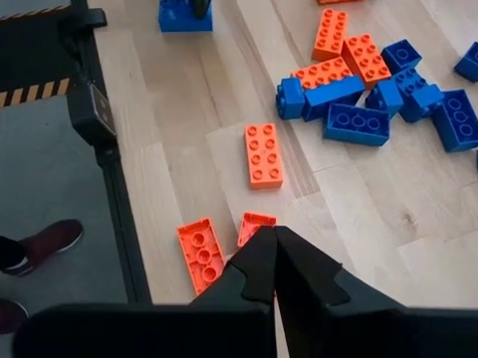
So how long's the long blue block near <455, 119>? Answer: about 6.4 centimeters
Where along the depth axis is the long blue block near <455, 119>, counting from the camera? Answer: about 33.8 centimeters
